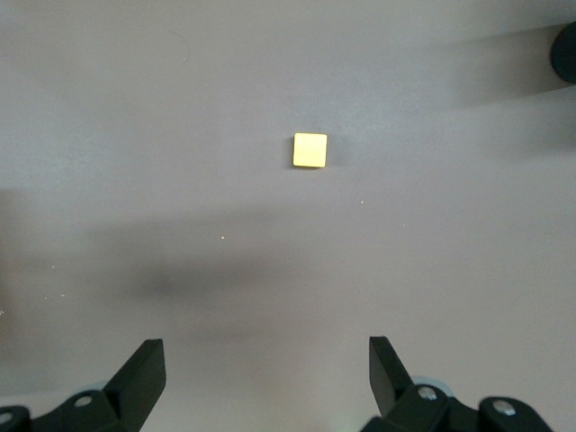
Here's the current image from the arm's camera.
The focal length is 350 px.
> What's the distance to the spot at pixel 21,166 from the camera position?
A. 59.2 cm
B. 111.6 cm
A.
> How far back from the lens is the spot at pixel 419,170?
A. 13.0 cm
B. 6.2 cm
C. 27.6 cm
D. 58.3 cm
D.
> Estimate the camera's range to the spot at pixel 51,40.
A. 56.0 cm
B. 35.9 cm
A.
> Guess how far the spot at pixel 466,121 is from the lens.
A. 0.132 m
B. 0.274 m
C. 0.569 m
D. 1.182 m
C.
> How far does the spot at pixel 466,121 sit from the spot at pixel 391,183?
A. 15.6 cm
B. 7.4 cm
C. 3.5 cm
A.
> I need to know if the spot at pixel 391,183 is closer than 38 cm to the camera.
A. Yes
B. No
B.
